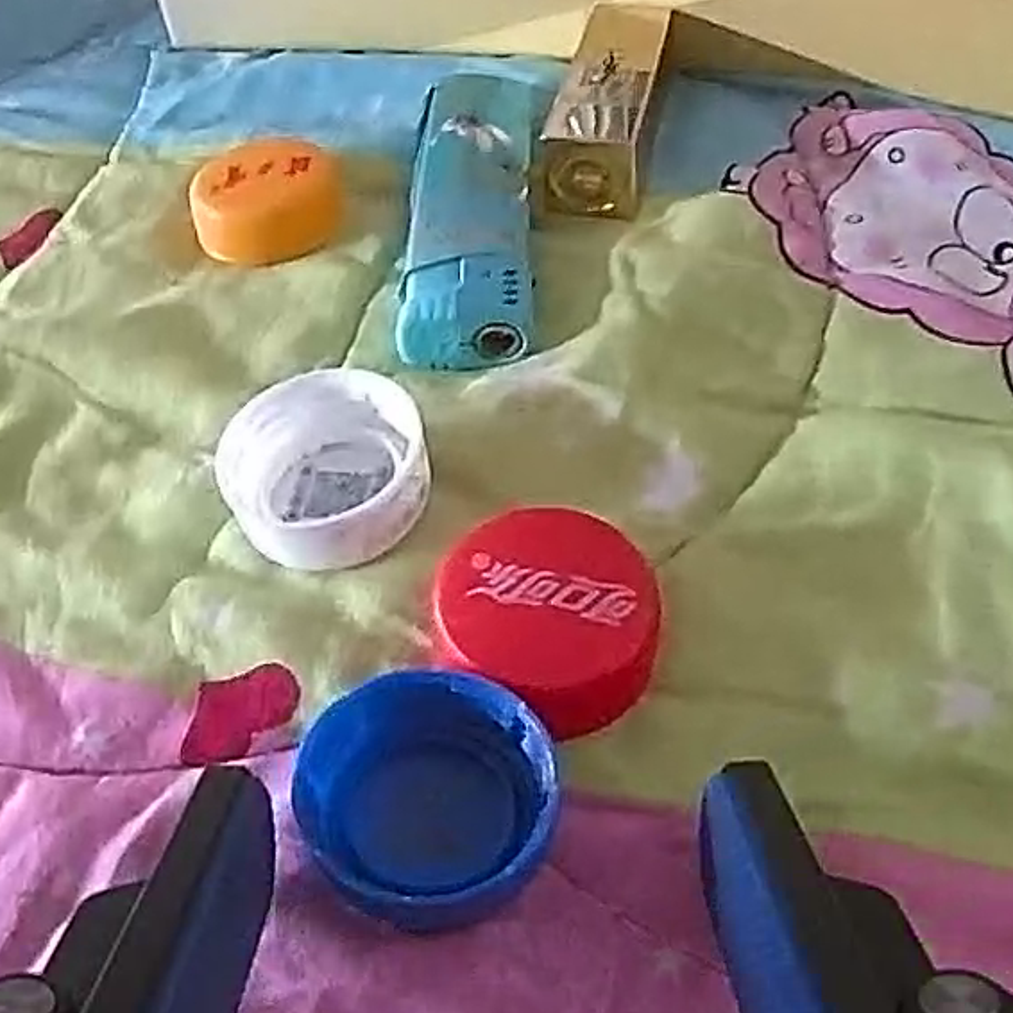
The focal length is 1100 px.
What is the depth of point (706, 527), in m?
0.157
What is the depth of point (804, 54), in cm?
22.9
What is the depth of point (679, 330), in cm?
18.1
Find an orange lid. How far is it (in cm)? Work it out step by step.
Position in the image: (262, 204)
Edges: (191, 216), (342, 186)
Apparent size = sqrt((342 - 191)^2 + (216 - 186)^2) = 154 px
Real size ≈ 3.0 cm
Depth = focal length * real size / apparent size = 1100 * 3.0 / 154 = 21.4 cm
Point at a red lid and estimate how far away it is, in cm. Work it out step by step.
Position in the image: (552, 600)
Edges: (459, 544), (651, 678)
Apparent size = sqrt((651 - 459)^2 + (678 - 544)^2) = 234 px
Real size ≈ 3.0 cm
Depth = focal length * real size / apparent size = 1100 * 3.0 / 234 = 14.1 cm
